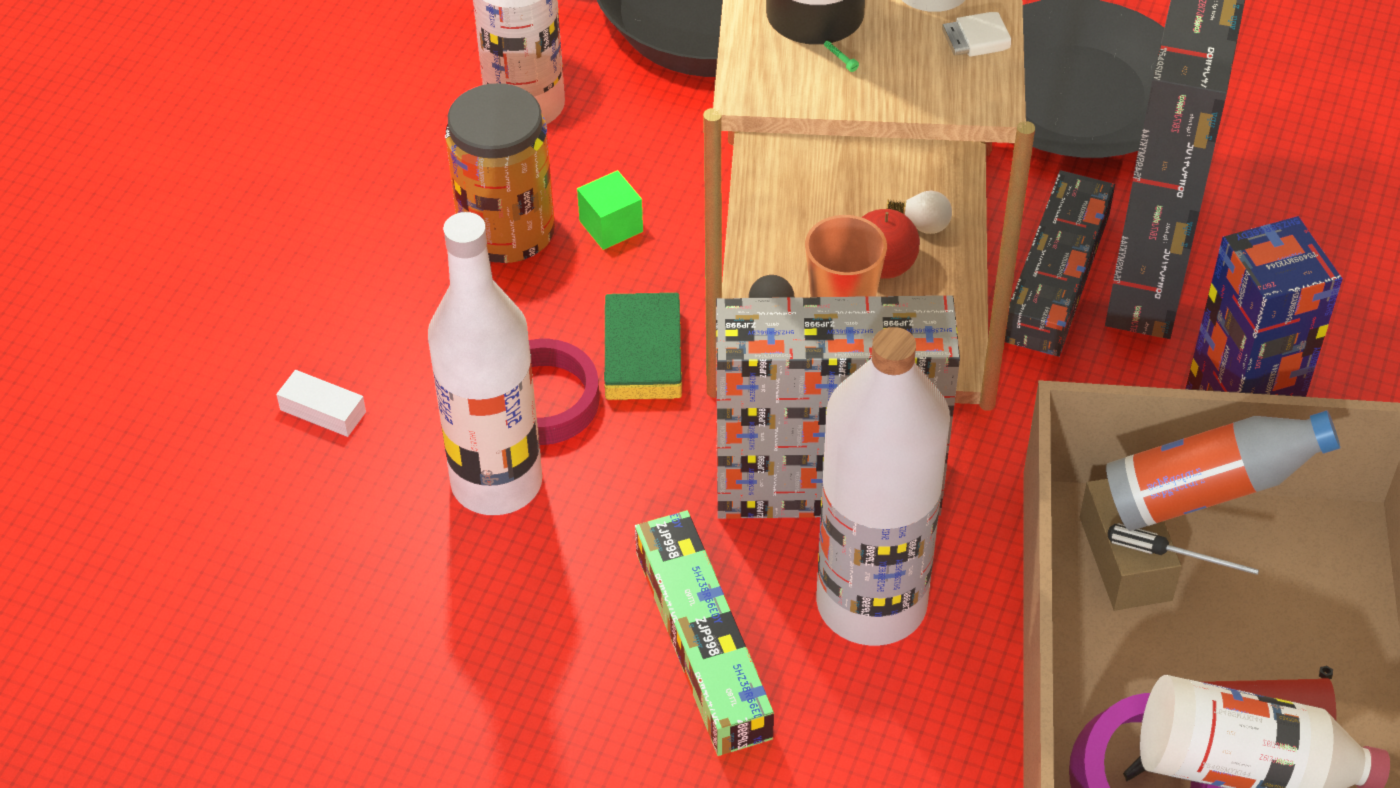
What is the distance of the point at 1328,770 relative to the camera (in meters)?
1.576

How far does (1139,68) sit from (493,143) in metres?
0.652

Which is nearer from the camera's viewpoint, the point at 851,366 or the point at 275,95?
the point at 851,366

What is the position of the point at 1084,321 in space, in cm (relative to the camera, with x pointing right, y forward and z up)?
(33.4, 200.9, 6.3)

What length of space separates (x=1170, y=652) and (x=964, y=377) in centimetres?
30.2

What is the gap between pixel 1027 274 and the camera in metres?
1.989

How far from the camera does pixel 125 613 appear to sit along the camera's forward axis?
5.988 feet

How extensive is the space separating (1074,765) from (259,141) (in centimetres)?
98.2

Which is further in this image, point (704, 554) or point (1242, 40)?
point (1242, 40)

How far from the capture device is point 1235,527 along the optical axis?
1865mm

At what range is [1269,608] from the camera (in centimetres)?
181.5

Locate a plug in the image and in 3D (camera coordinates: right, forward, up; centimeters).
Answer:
(977, 34), at (21.0, 174.6, 27.2)

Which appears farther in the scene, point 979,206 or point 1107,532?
point 979,206

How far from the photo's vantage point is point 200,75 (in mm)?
2215

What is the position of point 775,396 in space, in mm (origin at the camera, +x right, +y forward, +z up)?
(57, 1756, -2)

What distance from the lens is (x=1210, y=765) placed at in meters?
1.573

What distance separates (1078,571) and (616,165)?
59.5 cm

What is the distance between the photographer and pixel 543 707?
1.767 m
